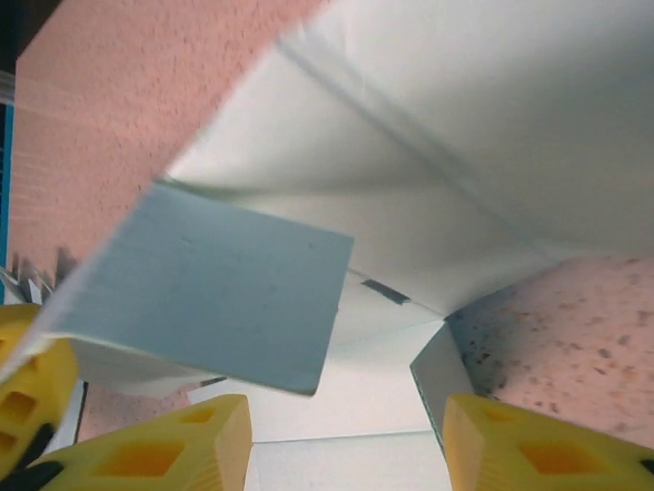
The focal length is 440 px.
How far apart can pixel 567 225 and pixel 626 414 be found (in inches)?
2.38

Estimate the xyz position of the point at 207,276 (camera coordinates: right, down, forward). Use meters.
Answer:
(-0.022, 0.006, 0.081)

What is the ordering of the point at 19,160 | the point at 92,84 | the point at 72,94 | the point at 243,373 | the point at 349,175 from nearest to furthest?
the point at 243,373 → the point at 349,175 → the point at 92,84 → the point at 72,94 → the point at 19,160

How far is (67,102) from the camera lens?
0.503 meters

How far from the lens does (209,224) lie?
0.088 m

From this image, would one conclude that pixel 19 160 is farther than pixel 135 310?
Yes

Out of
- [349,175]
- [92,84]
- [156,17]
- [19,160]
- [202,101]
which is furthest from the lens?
[19,160]

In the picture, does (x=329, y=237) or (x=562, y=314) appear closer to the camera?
(x=329, y=237)

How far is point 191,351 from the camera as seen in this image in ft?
0.240

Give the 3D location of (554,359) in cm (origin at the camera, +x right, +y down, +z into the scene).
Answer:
(7.6, 3.8, 14.2)

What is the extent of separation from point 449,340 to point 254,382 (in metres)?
0.109

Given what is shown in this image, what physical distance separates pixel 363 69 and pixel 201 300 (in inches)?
1.97

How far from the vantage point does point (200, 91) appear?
1.004 ft

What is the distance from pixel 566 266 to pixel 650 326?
29 mm

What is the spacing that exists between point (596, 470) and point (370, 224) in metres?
0.070

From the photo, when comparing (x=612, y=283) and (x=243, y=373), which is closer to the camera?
(x=243, y=373)

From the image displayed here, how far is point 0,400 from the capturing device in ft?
0.483

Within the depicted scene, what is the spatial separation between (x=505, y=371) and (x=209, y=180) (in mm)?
121

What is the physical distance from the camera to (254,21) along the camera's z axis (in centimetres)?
26.9

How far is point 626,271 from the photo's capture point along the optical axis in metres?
0.130

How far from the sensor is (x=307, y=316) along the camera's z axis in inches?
3.16

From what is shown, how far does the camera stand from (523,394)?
0.147 metres

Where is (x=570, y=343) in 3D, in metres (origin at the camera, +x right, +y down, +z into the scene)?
(0.080, 0.032, 0.139)
